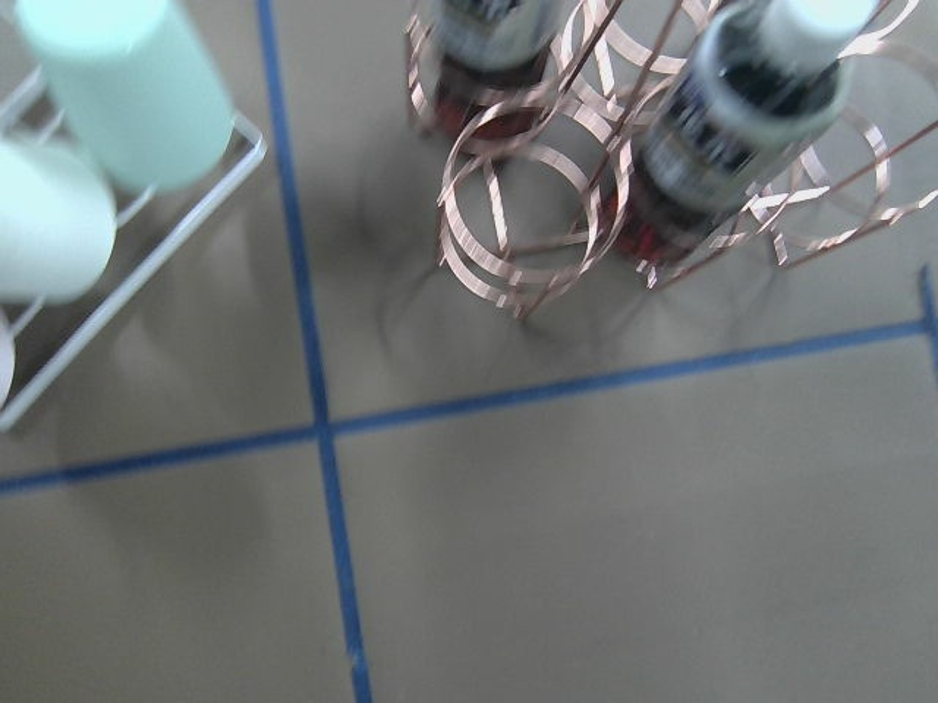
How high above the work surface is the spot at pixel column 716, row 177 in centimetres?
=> Its height is 10.3 centimeters.
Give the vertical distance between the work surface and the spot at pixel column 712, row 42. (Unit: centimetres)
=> It's 14.1 centimeters up.
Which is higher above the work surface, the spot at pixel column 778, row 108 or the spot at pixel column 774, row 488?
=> It's the spot at pixel column 778, row 108.
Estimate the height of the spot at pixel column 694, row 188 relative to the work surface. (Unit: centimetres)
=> It's 8.7 centimeters up.
